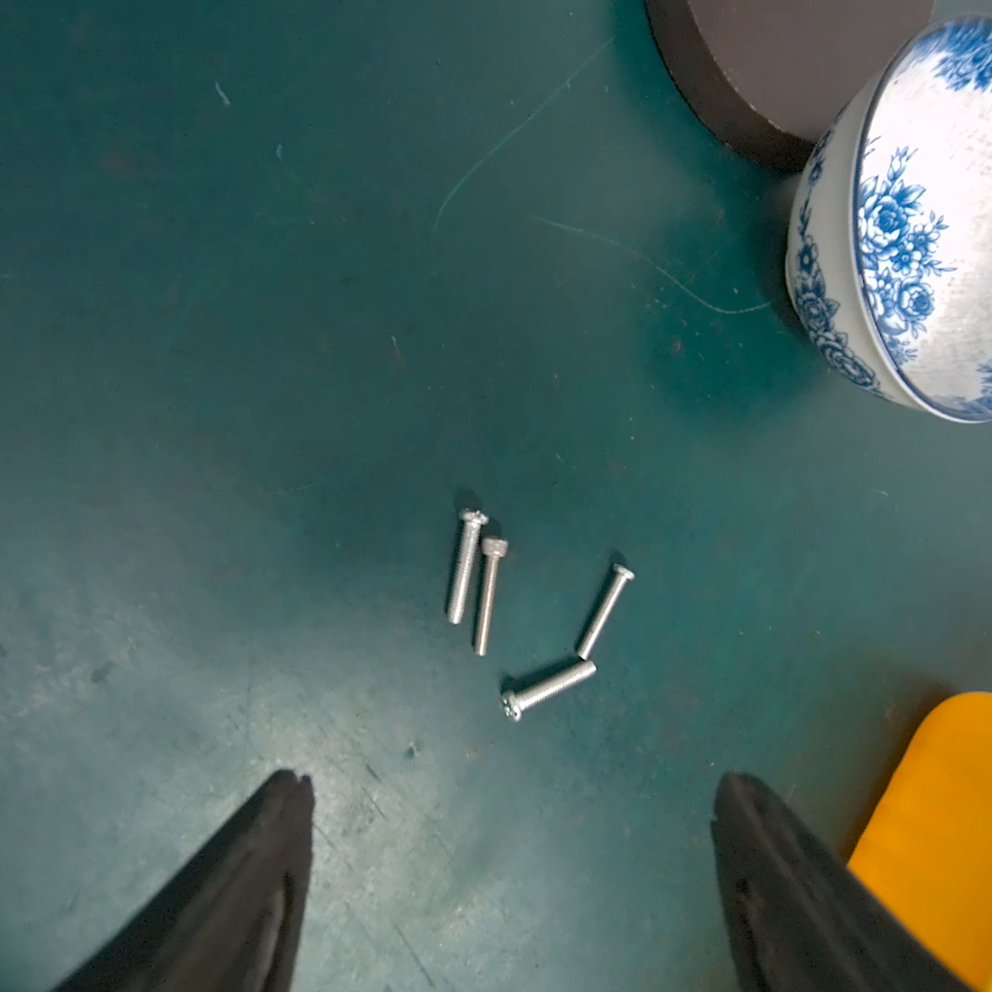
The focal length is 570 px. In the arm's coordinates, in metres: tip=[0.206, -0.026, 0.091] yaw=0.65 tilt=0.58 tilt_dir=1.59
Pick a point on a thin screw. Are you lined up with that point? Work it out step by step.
Thin screw: pixel (520, 699)
Where the gripper would land: (418, 663)
Error right in the picture: about 0.033 m
Error up in the picture: about -0.013 m
Picture right, in the arm's axes = (cos(yaw), sin(yaw)) = (cos(0.65), sin(0.65)) = (0.796, 0.605)
Picture up, in the arm's axes = (-sin(yaw), cos(yaw)) = (-0.605, 0.796)
Move = error right * picture right + error up * picture up = 0.033 * (0.796, 0.605) + (-0.013) * (-0.605, 0.796) = (0.034, 0.010) m
Target = tip + move = (0.206, -0.026) + (0.034, 0.010) = (0.240, -0.016) m
Length of the move = sqrt(0.034^2 + 0.010^2) = 0.035 m
Lined up (within 0.02 m)? 0.035 >= 0.02, so no
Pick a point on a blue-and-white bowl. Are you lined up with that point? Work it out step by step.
Blue-and-white bowl: pixel (941, 204)
Where the gripper would land: (418, 663)
Error right in the picture: about 0.199 m
Error up in the picture: about 0.153 m
Picture right, in the arm's axes = (cos(yaw), sin(yaw)) = (cos(0.65), sin(0.65)) = (0.796, 0.605)
Picture up, in the arm's axes = (-sin(yaw), cos(yaw)) = (-0.605, 0.796)
Move = error right * picture right + error up * picture up = 0.199 * (0.796, 0.605) + 0.153 * (-0.605, 0.796) = (0.066, 0.242) m
Target = tip + move = (0.206, -0.026) + (0.066, 0.242) = (0.272, 0.216) m
Length of the move = sqrt(0.066^2 + 0.242^2) = 0.251 m
Lined up (within 0.02 m)? 0.251 >= 0.02, so no
